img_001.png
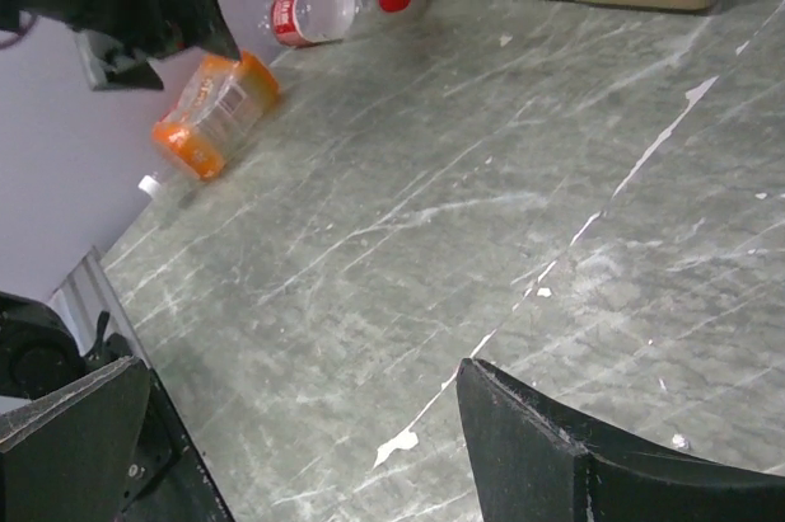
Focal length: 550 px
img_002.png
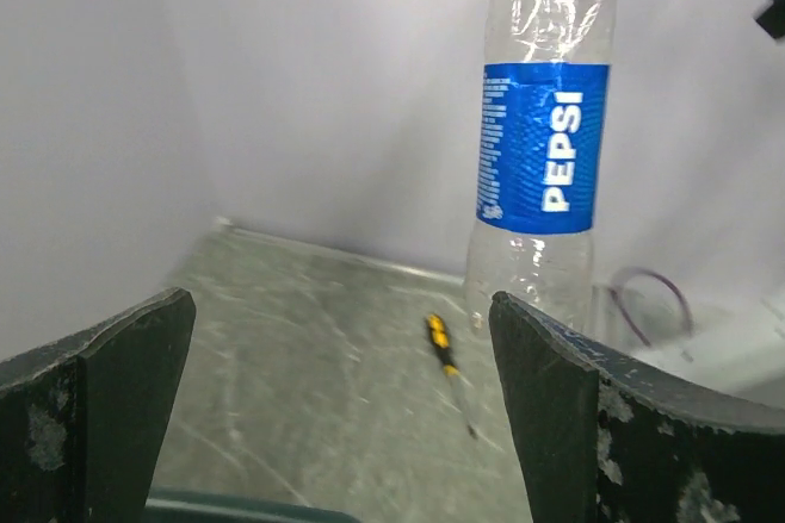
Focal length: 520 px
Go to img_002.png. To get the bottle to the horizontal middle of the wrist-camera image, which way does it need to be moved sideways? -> left
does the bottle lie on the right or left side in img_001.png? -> left
